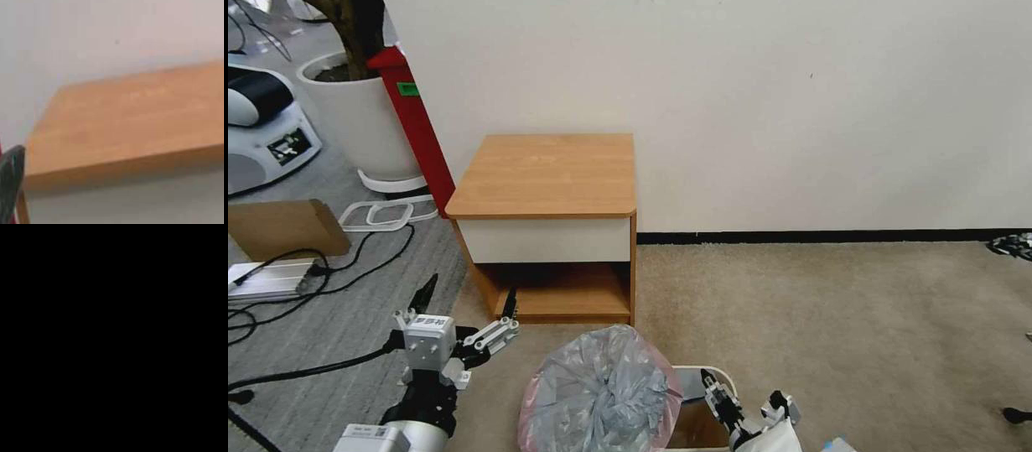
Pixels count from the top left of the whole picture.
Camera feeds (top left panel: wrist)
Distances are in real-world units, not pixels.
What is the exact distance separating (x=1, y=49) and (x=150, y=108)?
14.25 inches

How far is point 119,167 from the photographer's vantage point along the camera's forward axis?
386mm

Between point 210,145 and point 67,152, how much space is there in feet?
0.55

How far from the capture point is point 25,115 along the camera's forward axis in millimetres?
758

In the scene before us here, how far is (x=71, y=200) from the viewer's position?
0.41 meters

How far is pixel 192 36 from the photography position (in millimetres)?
697

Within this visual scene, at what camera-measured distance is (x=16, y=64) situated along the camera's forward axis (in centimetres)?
73.7

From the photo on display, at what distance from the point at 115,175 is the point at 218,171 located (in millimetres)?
115

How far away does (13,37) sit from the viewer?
726 mm

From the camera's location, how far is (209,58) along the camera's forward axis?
70.1cm

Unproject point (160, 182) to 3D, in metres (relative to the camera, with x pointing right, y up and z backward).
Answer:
(0.056, -0.061, -0.399)

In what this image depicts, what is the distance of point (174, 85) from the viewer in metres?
0.59

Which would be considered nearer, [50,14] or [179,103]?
[179,103]

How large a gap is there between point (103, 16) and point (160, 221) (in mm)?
380

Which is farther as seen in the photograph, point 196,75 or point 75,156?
point 196,75

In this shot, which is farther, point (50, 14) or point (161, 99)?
point (50, 14)

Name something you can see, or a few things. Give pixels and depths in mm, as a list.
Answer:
- table (184, 105): 492 mm

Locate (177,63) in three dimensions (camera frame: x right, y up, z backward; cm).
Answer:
(13.2, 7.2, -70.9)
